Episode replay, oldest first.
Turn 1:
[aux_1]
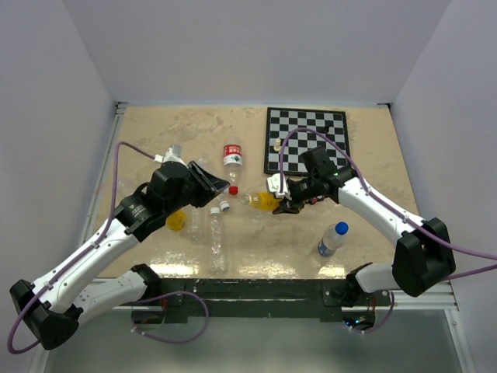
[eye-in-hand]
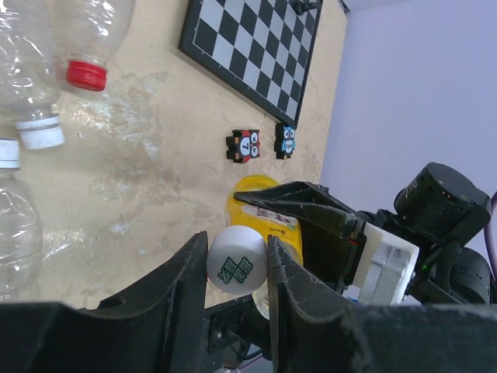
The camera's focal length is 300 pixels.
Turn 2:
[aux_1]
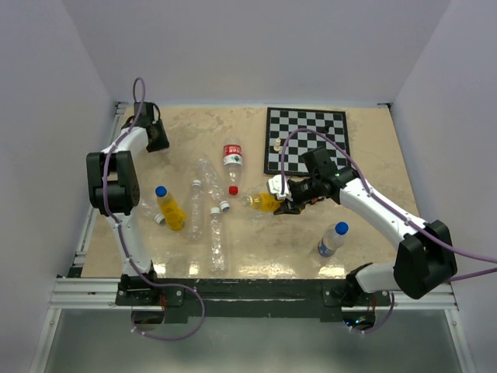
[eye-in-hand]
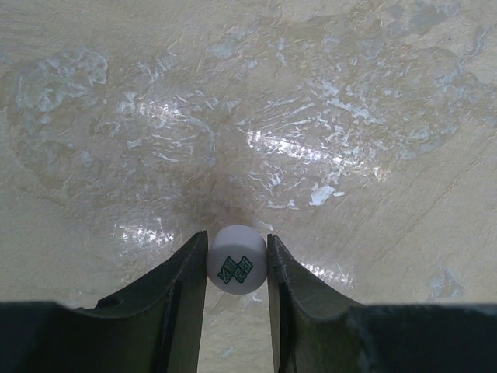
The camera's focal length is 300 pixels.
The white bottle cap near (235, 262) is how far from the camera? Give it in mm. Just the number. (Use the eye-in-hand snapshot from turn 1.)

134

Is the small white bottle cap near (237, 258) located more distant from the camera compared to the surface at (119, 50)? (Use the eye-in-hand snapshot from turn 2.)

no

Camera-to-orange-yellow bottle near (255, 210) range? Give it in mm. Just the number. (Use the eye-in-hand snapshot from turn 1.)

283

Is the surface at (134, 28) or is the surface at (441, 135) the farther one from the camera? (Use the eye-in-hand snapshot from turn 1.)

surface at (441, 135)

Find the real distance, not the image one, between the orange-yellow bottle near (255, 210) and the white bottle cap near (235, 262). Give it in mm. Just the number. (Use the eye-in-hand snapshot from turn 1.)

150

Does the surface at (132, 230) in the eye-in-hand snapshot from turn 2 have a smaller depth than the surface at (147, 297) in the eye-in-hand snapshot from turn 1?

no

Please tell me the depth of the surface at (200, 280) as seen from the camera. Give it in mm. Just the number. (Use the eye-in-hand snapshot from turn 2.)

116

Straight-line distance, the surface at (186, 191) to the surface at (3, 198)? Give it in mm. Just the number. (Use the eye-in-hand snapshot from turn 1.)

228

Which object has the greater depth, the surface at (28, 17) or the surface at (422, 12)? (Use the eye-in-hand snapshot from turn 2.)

surface at (422, 12)

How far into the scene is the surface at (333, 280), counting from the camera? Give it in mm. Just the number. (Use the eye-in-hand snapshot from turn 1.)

273

